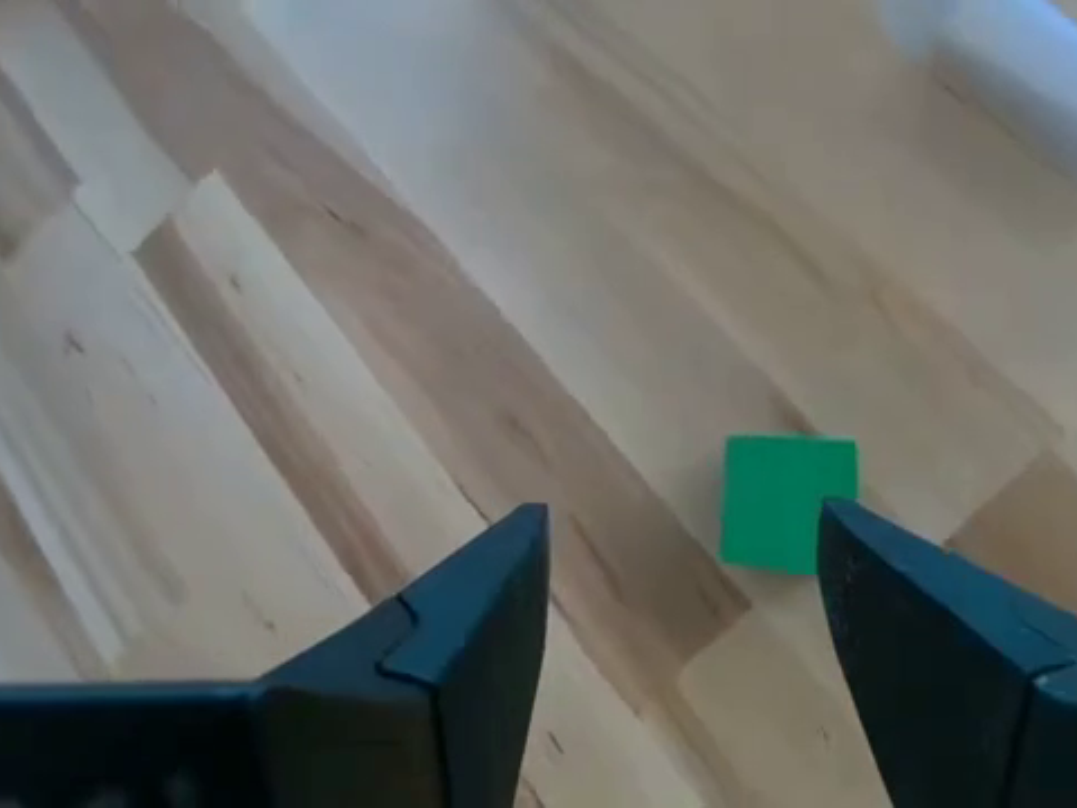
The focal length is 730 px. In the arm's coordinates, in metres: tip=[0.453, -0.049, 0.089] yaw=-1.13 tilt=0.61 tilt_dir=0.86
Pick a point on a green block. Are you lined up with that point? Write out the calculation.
Green block: at (790, 470)
Where the gripper would land, going straight down: (740, 535)
Gap right in the picture: about 0.011 m
Gap up in the picture: about 0.015 m
Picture right, in the arm's axes = (cos(yaw), sin(yaw)) = (cos(-1.13), sin(-1.13)) = (0.427, -0.904)
Picture up, in the arm's axes = (-sin(yaw), cos(yaw)) = (0.904, 0.427)
Move = gap right * picture right + gap up * picture up = 0.011 * (0.427, -0.904) + 0.015 * (0.904, 0.427) = (0.018, -0.004) m
New position = tip + move = (0.453, -0.049) + (0.018, -0.004) = (0.471, -0.053) m
Length of the move = sqrt(0.018^2 + (-0.004)^2) = 0.018 m
Lined up (within 0.02 m)? 0.018 < 0.02, so yes
